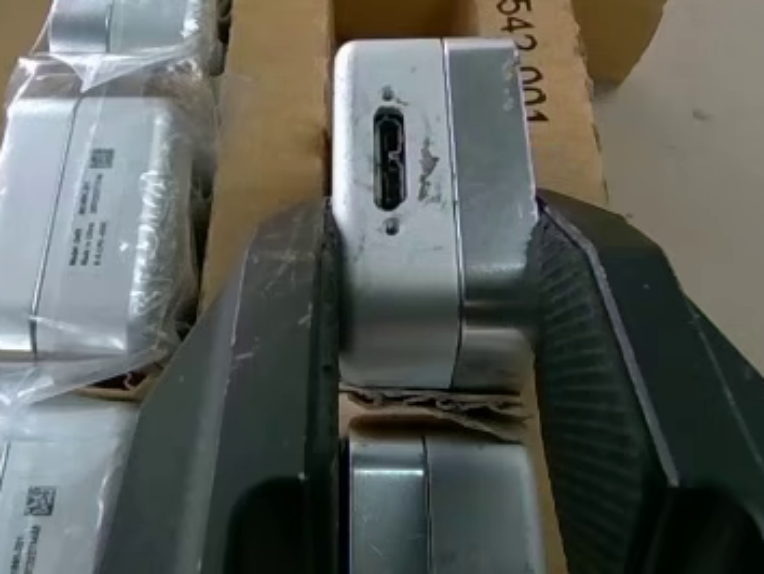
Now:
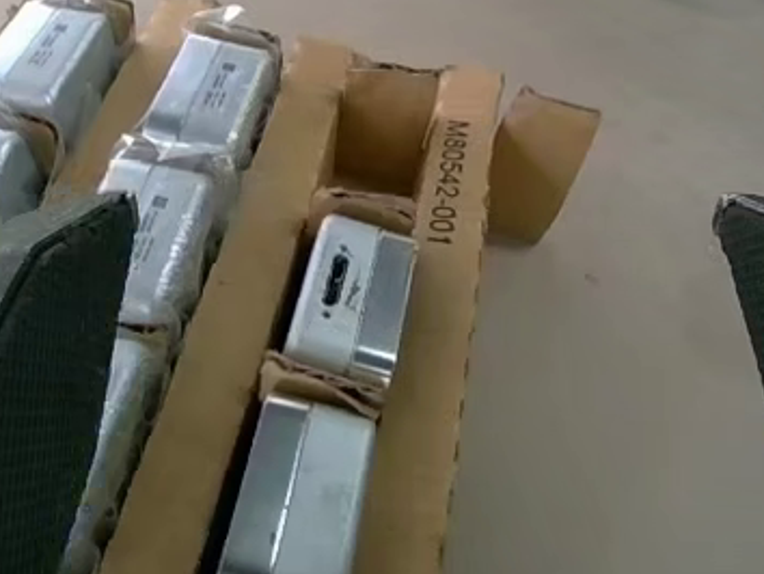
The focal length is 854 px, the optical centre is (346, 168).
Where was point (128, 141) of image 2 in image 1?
[30, 68]
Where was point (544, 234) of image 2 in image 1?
[633, 67]
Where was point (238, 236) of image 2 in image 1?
[235, 175]
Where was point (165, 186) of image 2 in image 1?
[104, 130]
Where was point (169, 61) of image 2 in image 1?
out of view
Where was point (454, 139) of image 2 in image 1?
out of view
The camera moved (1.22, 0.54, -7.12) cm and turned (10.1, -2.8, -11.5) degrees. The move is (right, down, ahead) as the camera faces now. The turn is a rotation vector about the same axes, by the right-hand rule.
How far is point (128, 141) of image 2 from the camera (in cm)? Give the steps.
Match in image 1: (30, 68)
Lens distortion: small
Corrected for the turn = (30, 68) rotated by (-10.1, 2.8, 11.5) degrees = (90, 163)
Disparity in x = 90 - 128 = -38 px
Pixels from centre = 90 - 346 = -256 px
Depth = (focal length × move right - pixels from centre × move ahead) / disparity = (854 × 1.22 - (-256) × (-7.12)) / (-38) = (1041.88 - 1822.72) / (-38) = -780.84 / (-38) = 20.5 cm
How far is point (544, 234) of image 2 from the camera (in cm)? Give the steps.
Match in image 1: (633, 67)
Lens distortion: small
Corrected for the turn = (633, 67) rotated by (-10.1, 2.8, 11.5) degrees = (680, 281)
Disparity in x = 680 - 544 = 136 px
Pixels from centre = 680 - 346 = 334 px
Depth = (focal length × move right - pixels from centre × move ahead) / disparity = (854 × 1.22 - 334 × (-7.12)) / 136 = (1041.88 - (-2378.08)) / 136 = 3419.96 / 136 = 25.1 cm
